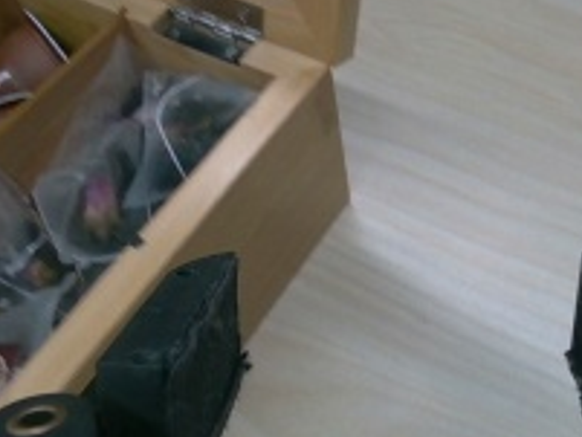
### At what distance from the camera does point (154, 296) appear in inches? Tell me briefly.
3.4 inches from the camera.

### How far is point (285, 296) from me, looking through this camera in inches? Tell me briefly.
9.5 inches or so.

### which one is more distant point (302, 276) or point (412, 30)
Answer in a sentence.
Point (412, 30) is the farther one.

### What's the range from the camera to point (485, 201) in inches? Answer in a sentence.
It's about 9.9 inches away.

